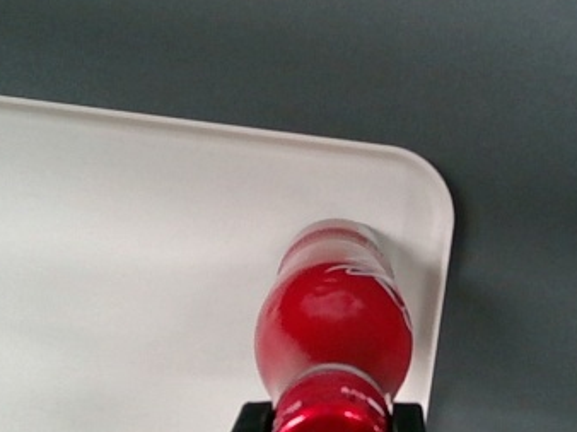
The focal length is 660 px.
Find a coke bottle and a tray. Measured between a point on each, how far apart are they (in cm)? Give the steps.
Coke bottle: pixel (332, 333), depth: about 18.4 cm
Tray: pixel (40, 274), depth: about 33.6 cm
Offset across the image: about 15.8 cm
Depth offset = 33.6 - 18.4 = 15.2 cm
Total distance = sqrt(offset across the image^2 + depth offset^2) = sqrt(15.8^2 + 15.2^2) = 21.9 cm
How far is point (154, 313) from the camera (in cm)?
33.2
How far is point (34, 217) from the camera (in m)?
0.336
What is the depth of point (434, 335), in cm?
32.2
